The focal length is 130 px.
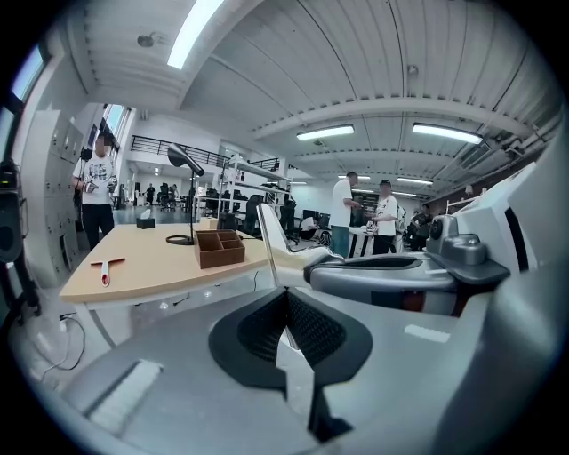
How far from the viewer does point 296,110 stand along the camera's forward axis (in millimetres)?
8781

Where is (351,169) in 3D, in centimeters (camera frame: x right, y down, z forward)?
(942.7, -859.5, 1830.6)

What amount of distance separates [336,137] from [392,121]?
5.510m

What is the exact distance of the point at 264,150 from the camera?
14.875 metres

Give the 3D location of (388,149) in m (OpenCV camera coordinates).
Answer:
(10.656, -8.251, 11.366)

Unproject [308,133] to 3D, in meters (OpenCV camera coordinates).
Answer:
(1.574, -7.684, 9.799)

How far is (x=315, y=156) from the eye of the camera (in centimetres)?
1607.1

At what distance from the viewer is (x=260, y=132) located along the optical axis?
11.678m

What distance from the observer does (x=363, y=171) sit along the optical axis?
1809.4 cm

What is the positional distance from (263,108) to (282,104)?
1.708 meters

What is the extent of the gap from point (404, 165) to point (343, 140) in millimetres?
9361

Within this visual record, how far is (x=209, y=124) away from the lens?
930.1 centimetres

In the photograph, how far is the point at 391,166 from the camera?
1457.1 cm

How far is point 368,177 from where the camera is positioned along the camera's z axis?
17788 millimetres

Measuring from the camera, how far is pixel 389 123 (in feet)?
25.159
